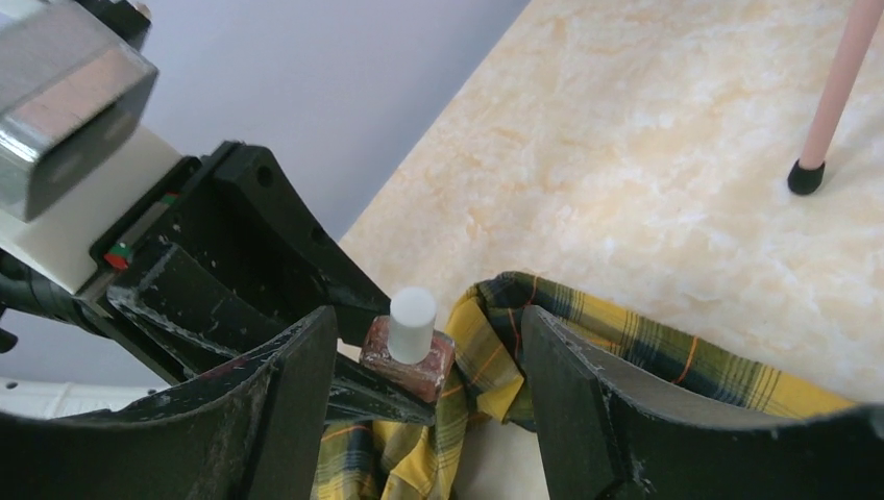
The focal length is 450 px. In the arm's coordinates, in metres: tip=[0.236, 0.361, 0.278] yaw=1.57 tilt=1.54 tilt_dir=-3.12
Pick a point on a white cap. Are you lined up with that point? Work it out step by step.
White cap: at (413, 302)
Spot straight below the gripper: (430, 315)
Gap right in the image ≈ -0.002 m
Gap up in the image ≈ 0.002 m
Image right, in the arm's axes = (cos(yaw), sin(yaw)) = (cos(1.57), sin(1.57)) = (0.001, 1.000)
Image up, in the arm's axes = (-sin(yaw), cos(yaw)) = (-1.000, 0.001)
Move = gap right × image right + gap up × image up = -0.002 × (0.001, 1.000) + 0.002 × (-1.000, 0.001) = (-0.002, -0.002) m
Target = tip + move = (0.236, 0.361) + (-0.002, -0.002) = (0.234, 0.359) m
Distance to move = √((-0.002)² + (-0.002)²) = 0.003 m
Lined up (within 0.02 m)? 0.003 < 0.02, so yes
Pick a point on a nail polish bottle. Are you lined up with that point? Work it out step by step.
Nail polish bottle: at (407, 353)
Spot straight below the gripper: (430, 315)
Gap right in the image ≈ -0.019 m
Gap up in the image ≈ -0.004 m
Image right, in the arm's axes = (cos(yaw), sin(yaw)) = (cos(1.57), sin(1.57)) = (0.001, 1.000)
Image up, in the arm's axes = (-sin(yaw), cos(yaw)) = (-1.000, 0.001)
Move = gap right × image right + gap up × image up = -0.019 × (0.001, 1.000) + (-0.004) × (-1.000, 0.001) = (0.004, -0.019) m
Target = tip + move = (0.236, 0.361) + (0.004, -0.019) = (0.240, 0.342) m
Distance to move = √(0.004² + (-0.019)²) = 0.019 m
Lined up (within 0.02 m)? 0.019 < 0.02, so yes
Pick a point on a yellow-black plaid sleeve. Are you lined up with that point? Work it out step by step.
Yellow-black plaid sleeve: at (363, 452)
Spot straight below the gripper: (430, 315)
Gap right in the image ≈ -0.191 m
Gap up in the image ≈ 0.019 m (as if seen from straight overhead; perspective puts the point's pixel below the landing spot)
Image right, in the arm's axes = (cos(yaw), sin(yaw)) = (cos(1.57), sin(1.57)) = (0.001, 1.000)
Image up, in the arm's axes = (-sin(yaw), cos(yaw)) = (-1.000, 0.001)
Move = gap right × image right + gap up × image up = -0.191 × (0.001, 1.000) + 0.019 × (-1.000, 0.001) = (-0.019, -0.191) m
Target = tip + move = (0.236, 0.361) + (-0.019, -0.191) = (0.217, 0.170) m
Distance to move = √((-0.019)² + (-0.191)²) = 0.192 m
Lined up (within 0.02 m)? 0.192 ≥ 0.02, so no
